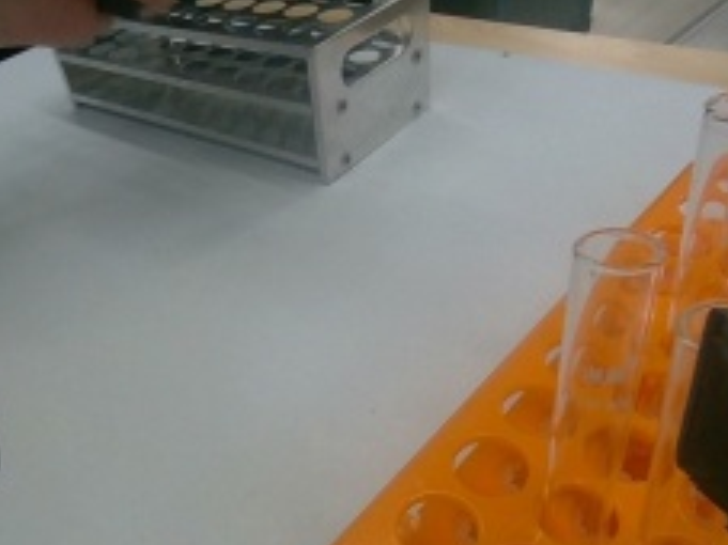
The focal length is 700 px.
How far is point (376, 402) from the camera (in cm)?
25.8
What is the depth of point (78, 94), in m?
0.495
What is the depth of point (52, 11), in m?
0.328
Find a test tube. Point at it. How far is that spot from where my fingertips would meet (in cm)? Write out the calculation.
Where the fingertips would meet: at (339, 380), depth ≈ 11.2 cm
Test tube: at (617, 254), depth ≈ 12.7 cm
Forward = object depth − fingertip depth = 12.7 − 11.2 = 1.5 cm
Right of the fingertips ≈ 5.2 cm
Down from the fingertips ≈ -2.2 cm
Total distance = √(forward² + right² + down²) = √(1.5² + 5.2² + (-2.2)²) = 5.8 cm
